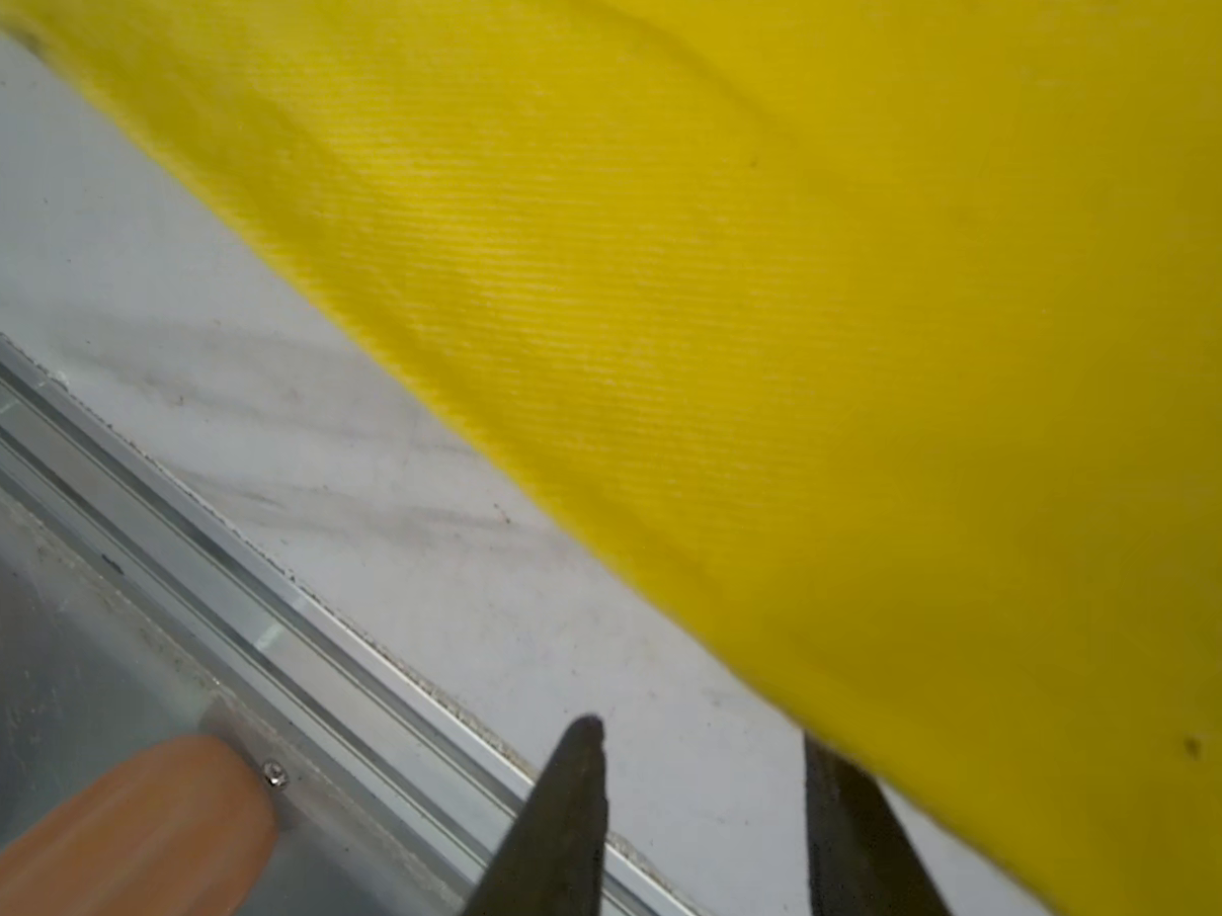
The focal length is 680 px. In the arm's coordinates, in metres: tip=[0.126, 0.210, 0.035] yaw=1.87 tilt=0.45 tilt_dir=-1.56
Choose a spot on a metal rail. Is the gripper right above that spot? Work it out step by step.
Metal rail: at (199, 514)
Going straight down, the gripper lands at: (736, 667)
Gap right in the picture ≈ -0.161 m
Gap up in the picture ≈ -0.021 m (measured parallel to the ground, though from here the point appears above the landing spot)
Picture right, in the arm's axes = (cos(yaw), sin(yaw)) = (cos(1.87), sin(1.87)) = (-0.295, 0.956)
Picture up, in the arm's axes = (-sin(yaw), cos(yaw)) = (-0.956, -0.295)
Move = gap right × picture right + gap up × picture up = -0.161 × (-0.295, 0.956) + (-0.021) × (-0.956, -0.295) = (0.068, -0.148) m
New position = tip + move = (0.126, 0.210) + (0.068, -0.148) = (0.194, 0.062) m
Distance to move = √(0.068² + (-0.148)²) = 0.163 m
Lined up (within 0.02 m)? 0.163 ≥ 0.02, so no
